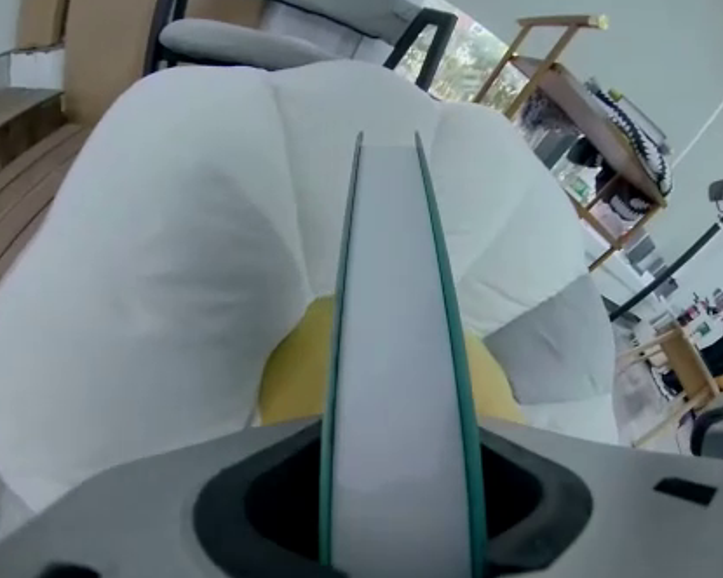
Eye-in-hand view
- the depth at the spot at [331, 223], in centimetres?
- 31.2 centimetres
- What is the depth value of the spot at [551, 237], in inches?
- 17.1 inches
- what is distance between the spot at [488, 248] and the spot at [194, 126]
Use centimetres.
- 45.4 centimetres
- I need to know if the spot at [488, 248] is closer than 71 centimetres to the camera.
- Yep
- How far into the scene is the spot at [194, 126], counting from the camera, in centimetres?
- 17.9 centimetres
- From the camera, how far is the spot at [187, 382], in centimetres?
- 16.3 centimetres
